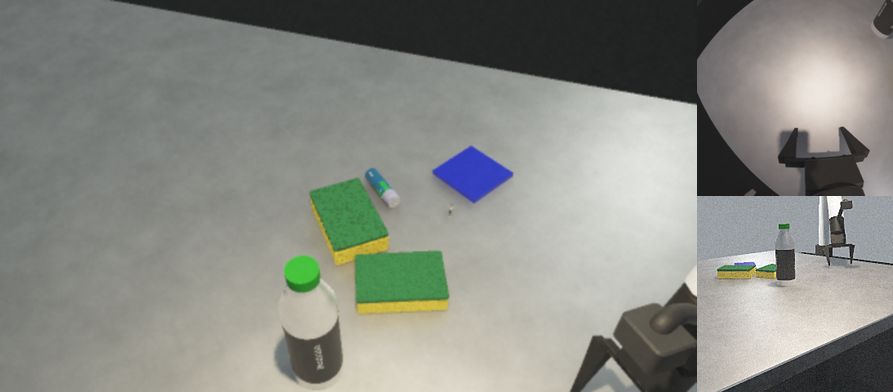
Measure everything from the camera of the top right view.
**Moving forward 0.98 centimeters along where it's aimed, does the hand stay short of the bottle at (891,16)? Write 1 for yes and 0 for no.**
1

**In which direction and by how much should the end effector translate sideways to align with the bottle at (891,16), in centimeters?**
right by 14.2

